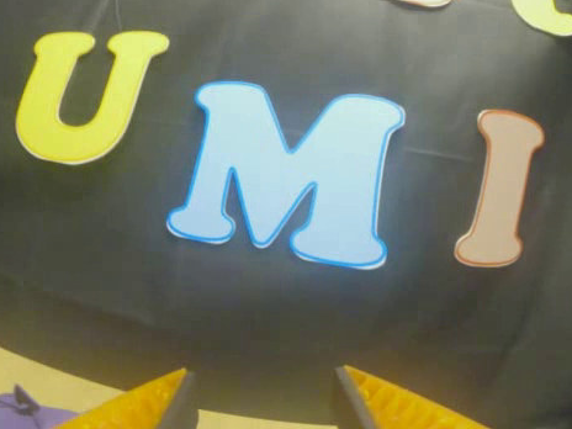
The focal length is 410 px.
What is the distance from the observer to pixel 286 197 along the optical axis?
0.606 meters

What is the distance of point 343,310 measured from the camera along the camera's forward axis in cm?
61.3

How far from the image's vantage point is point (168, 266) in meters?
0.616

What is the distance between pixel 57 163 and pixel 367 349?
662mm

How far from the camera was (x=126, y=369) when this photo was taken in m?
0.616

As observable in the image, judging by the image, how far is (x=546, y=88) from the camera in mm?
618

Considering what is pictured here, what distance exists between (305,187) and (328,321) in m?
0.245

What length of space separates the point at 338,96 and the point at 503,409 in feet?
2.507

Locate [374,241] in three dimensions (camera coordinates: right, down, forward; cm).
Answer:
(13.5, 4.7, 59.1)

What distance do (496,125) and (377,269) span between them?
355 mm

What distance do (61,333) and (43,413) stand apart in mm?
215

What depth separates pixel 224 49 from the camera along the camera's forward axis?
2.103 feet

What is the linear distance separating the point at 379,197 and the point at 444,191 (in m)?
0.115

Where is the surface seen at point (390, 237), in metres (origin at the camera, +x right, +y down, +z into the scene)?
(0.165, 0.042, 0.610)

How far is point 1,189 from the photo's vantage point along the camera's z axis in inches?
24.67

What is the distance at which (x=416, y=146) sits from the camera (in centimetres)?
61.3

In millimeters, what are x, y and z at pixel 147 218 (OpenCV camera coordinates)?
(-227, 10, 621)

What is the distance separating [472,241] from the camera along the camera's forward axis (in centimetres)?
60.9
